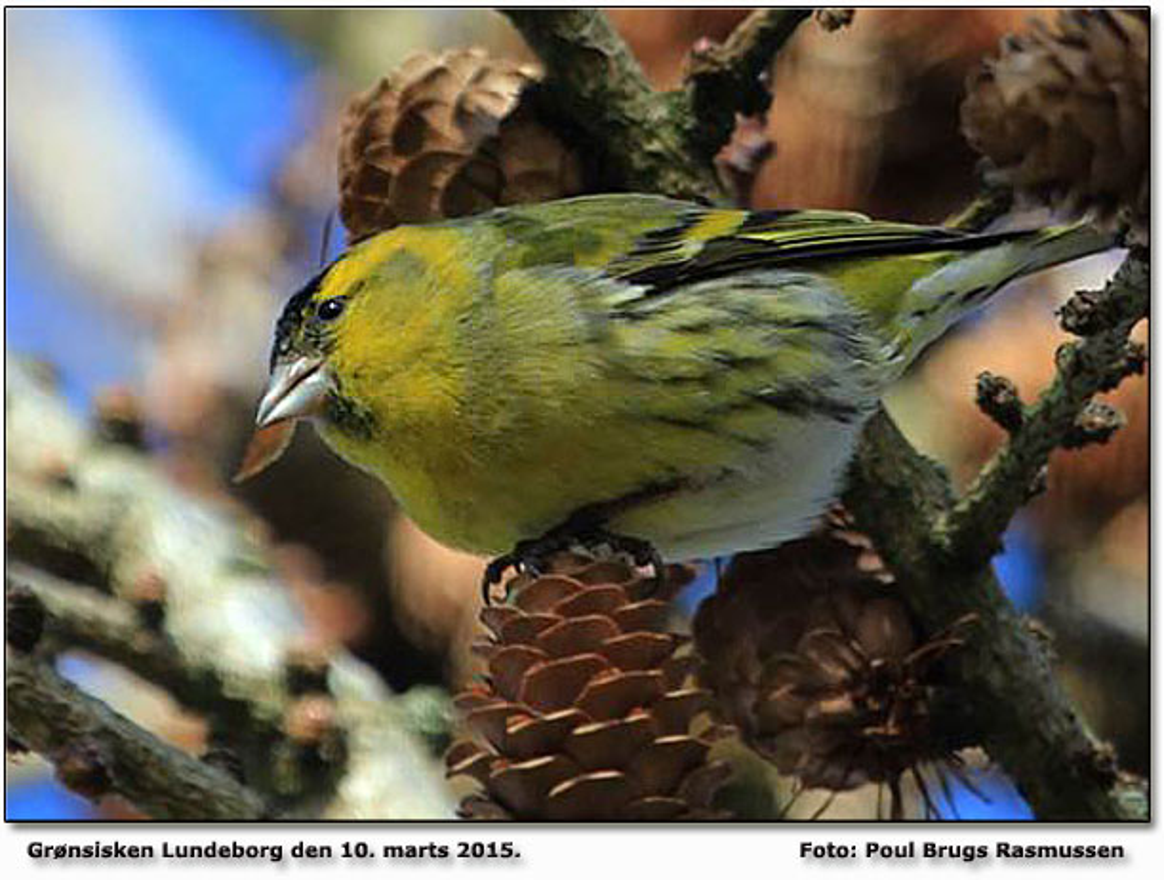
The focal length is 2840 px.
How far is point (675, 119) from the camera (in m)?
0.354
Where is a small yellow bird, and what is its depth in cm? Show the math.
Position in the image: (623, 362)
Opposite edges: (258, 416), (1103, 248)
Size in the image = √((1103 − 258)² + (416 − 248)²) = 862 px
True size ≈ 10.7 cm
Depth = focal length × true size ÷ size in the image = 2840 × 10.7 ÷ 862 = 35.3 cm
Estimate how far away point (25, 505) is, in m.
0.440
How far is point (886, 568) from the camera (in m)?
0.352
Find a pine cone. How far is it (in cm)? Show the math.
Position in the image: (823, 663)
Opposite edges: (747, 557), (926, 797)
Size in the image = √((926 − 747)² + (797 − 557)²) = 299 px
True size ≈ 3.7 cm
Depth = focal length × true size ÷ size in the image = 2840 × 3.7 ÷ 299 = 35.1 cm
